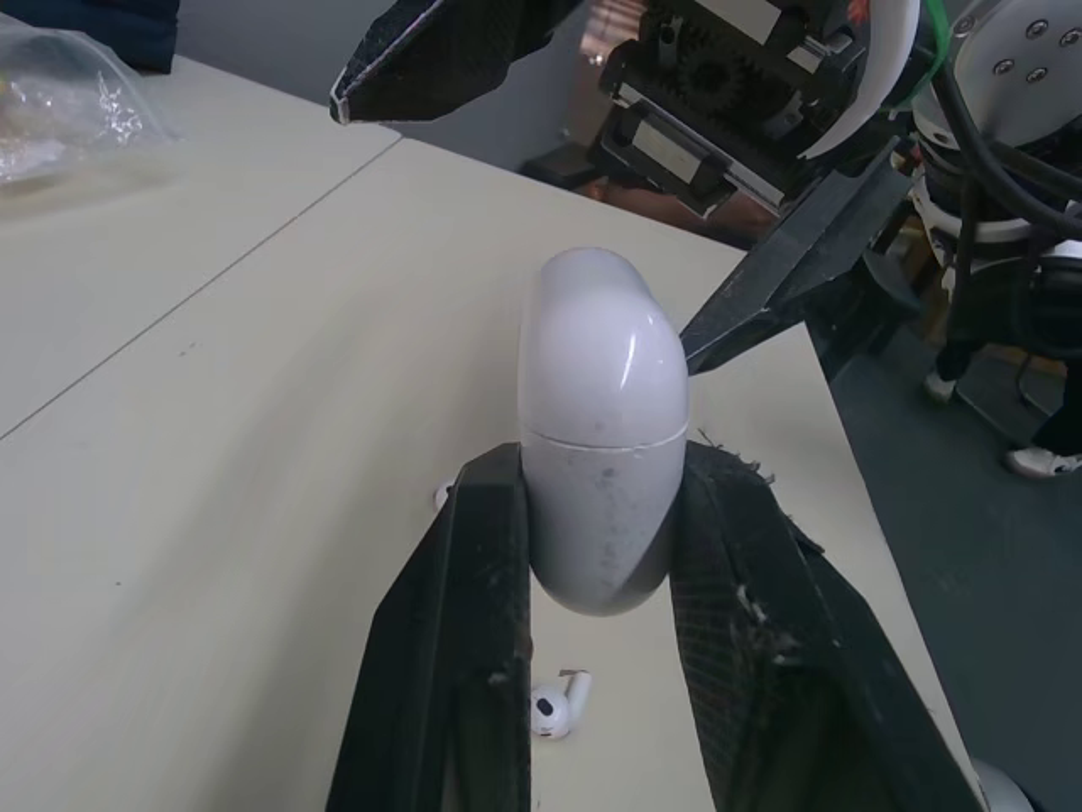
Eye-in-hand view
What width must the gripper clear to close on the case? Answer in a sentence.
Answer:
The breadth of the case is about 0.020 meters.
Please, the length of the case? Answer in a sentence.
Answer:
At full length, the case measures close to 0.048 meters.
